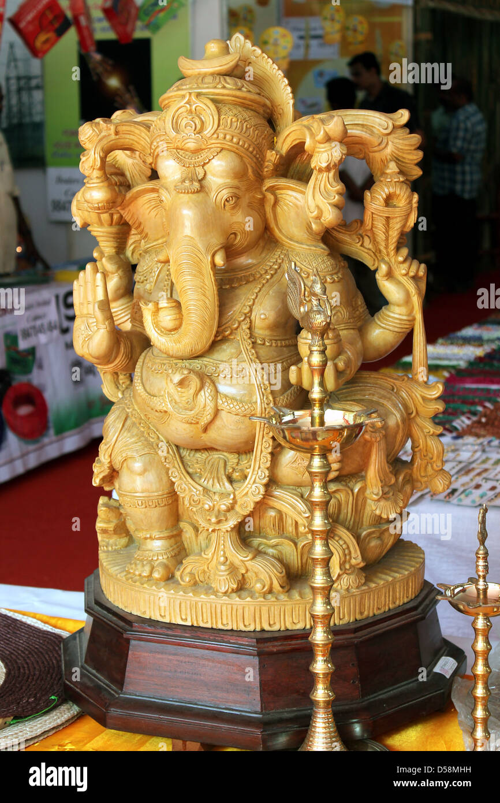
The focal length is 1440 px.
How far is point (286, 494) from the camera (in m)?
1.877
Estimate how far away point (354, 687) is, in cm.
185.6
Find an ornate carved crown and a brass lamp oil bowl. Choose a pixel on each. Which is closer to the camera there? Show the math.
Ornate carved crown: at (223, 107), depth ~ 183.0 cm
Brass lamp oil bowl: at (316, 436), depth ~ 160.0 cm
Comparison: 160.0 < 183.0
Closer: brass lamp oil bowl
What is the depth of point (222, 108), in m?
1.828
